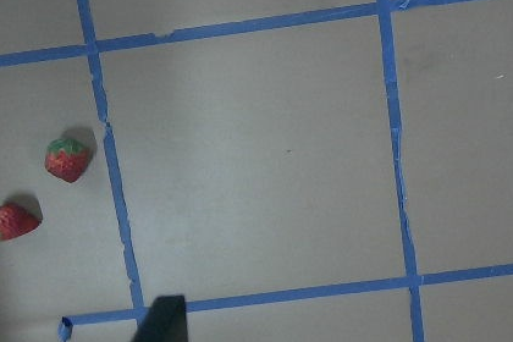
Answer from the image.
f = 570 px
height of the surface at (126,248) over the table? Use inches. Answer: 0.0 in
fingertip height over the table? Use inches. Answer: 12.4 in
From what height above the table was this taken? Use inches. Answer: 18.4 in
